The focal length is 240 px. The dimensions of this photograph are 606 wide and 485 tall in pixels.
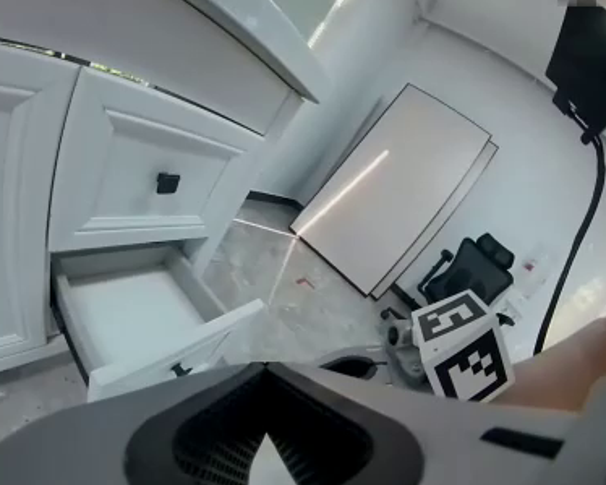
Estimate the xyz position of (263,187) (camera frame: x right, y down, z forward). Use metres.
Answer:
(-0.383, -0.547, 2.353)

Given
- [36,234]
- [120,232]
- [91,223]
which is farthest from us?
[120,232]

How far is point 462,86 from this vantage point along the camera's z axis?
2.216m

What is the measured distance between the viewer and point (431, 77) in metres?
2.326

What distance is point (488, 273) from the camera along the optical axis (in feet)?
6.042

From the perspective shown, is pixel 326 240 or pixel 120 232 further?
pixel 326 240

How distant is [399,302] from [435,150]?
56.52 inches

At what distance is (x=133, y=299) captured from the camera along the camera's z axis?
39.5 centimetres

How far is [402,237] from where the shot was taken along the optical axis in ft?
6.712

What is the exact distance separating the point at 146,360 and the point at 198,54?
1.163ft

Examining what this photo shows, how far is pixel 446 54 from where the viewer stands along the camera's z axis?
2.265 meters

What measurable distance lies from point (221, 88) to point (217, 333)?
1.141 feet

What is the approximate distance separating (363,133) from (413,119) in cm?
62.1

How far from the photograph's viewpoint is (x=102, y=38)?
13.4cm

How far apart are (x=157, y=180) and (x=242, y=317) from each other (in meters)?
0.248

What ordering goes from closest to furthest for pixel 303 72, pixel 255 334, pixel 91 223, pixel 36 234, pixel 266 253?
pixel 36 234
pixel 91 223
pixel 303 72
pixel 255 334
pixel 266 253

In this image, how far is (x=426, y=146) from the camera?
6.806ft

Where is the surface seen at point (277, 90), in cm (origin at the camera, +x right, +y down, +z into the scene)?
(-3.4, -24.5, 35.6)

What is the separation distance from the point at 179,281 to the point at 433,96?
2.693 metres

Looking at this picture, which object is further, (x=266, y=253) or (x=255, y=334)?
(x=266, y=253)

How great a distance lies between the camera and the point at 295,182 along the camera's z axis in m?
2.737

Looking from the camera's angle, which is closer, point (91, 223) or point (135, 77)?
point (135, 77)

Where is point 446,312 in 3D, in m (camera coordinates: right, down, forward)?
(0.129, 0.061, 0.205)
